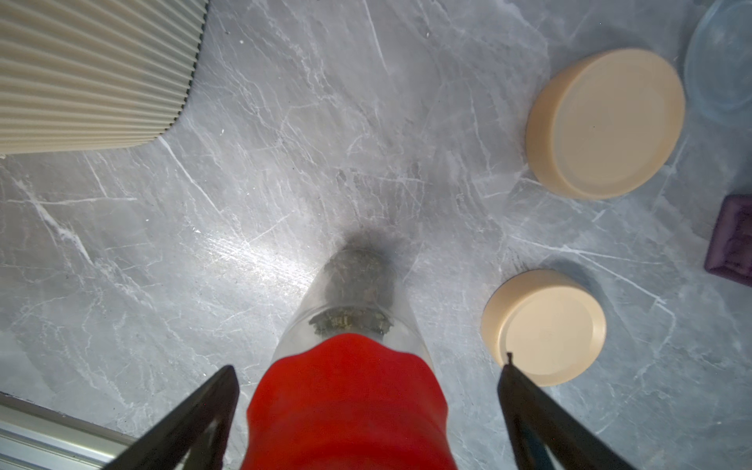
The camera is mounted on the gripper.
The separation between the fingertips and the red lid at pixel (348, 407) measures 3 cm.
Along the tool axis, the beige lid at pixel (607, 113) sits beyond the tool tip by 11 cm.
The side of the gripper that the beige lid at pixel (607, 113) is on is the right.
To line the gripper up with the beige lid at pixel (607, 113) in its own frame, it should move 14 cm right and 8 cm up.
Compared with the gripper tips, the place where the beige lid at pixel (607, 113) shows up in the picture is higher.
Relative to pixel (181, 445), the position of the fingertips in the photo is higher.
